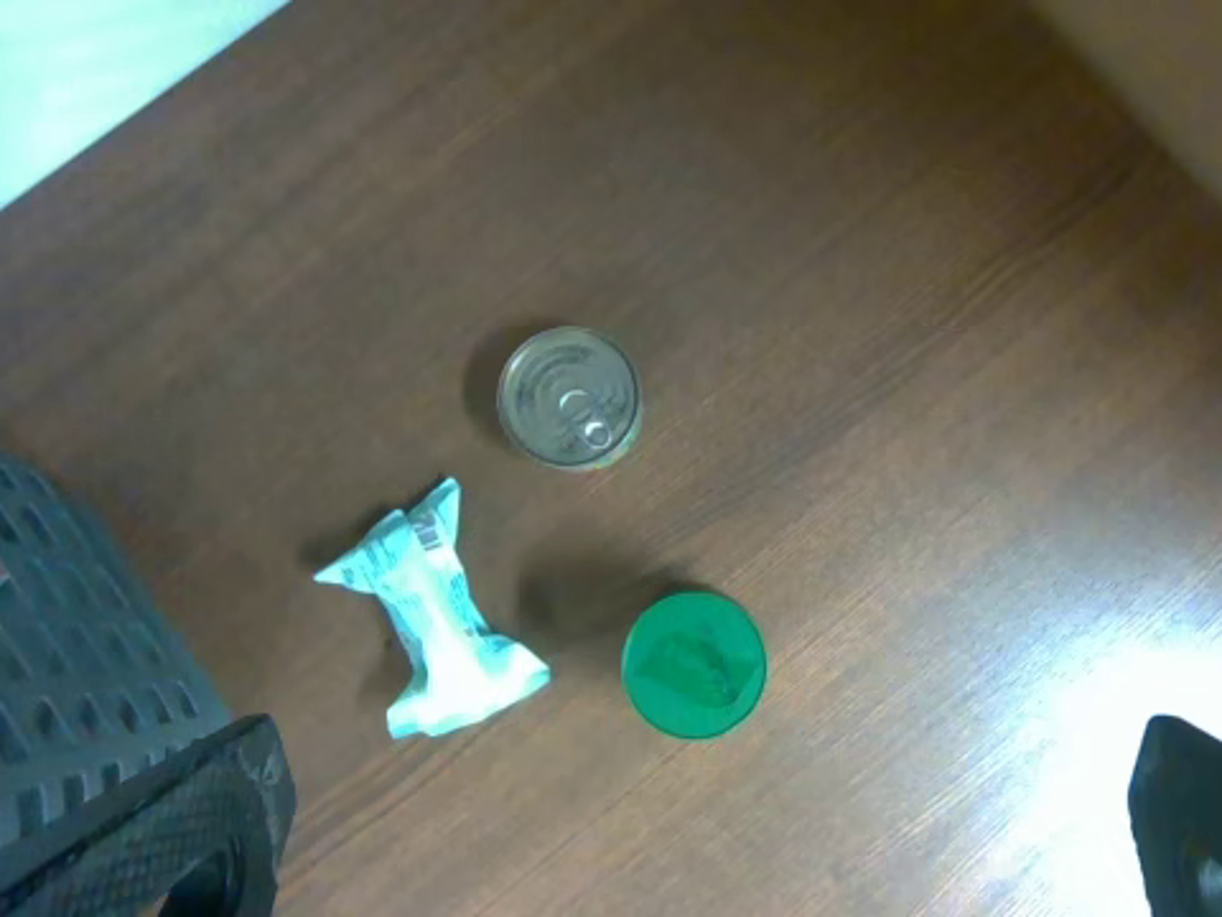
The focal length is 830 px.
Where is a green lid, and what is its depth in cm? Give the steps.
Pixel: (698, 658)
Endpoints: (662, 600), (727, 730)
Apparent size = √((727 - 662)² + (730 - 600)²) = 145 px
Real size ≈ 6.4 cm
Depth = focal length × real size / apparent size = 830 × 6.4 / 145 = 36.6 cm
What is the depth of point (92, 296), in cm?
47.5
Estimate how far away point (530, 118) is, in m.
0.494
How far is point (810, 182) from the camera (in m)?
0.491
